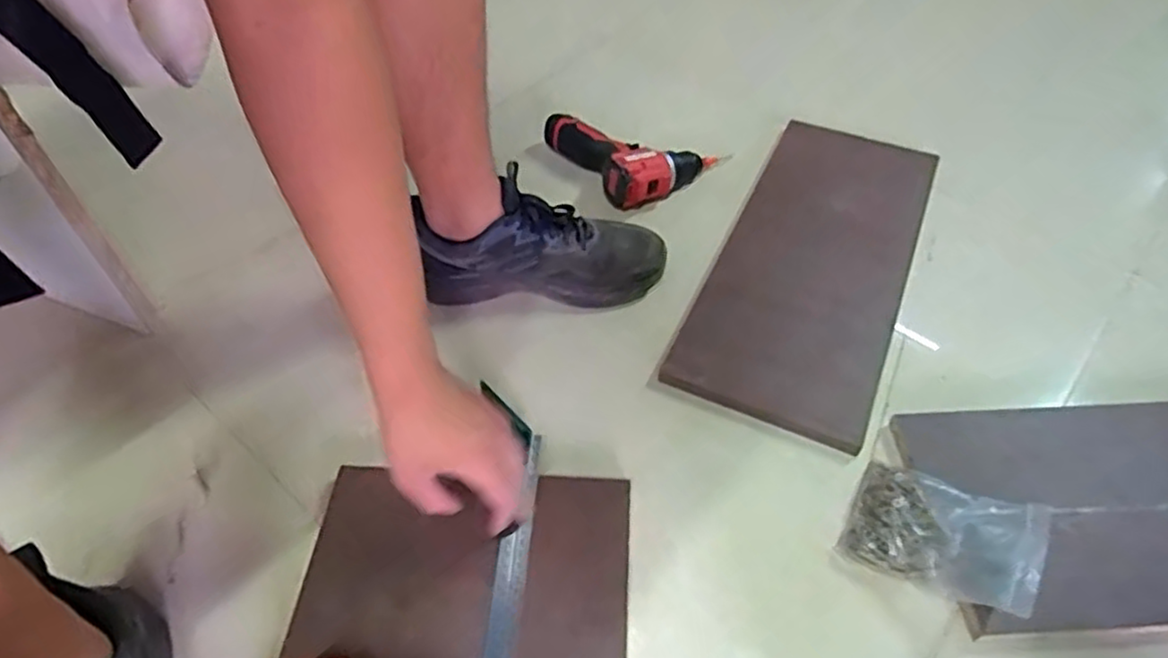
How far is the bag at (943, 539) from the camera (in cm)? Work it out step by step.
Edge pixels: (847, 514), (1044, 567)
True size ≈ 17.0 cm
Size in the image = √((1044 - 847)² + (567 - 514)²) = 204 px
Focal length ≈ 700 px
Distance = focal length × true size / size in the image = 700 × 17.0 / 204 = 58.3 cm
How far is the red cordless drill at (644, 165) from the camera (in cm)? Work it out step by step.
Edge pixels: (544, 123), (710, 168)
True size ≈ 22.7 cm
Size in the image = √((710 - 544)² + (168 - 123)²) = 172 px
Distance = focal length × true size / size in the image = 700 × 22.7 / 172 = 92.4 cm
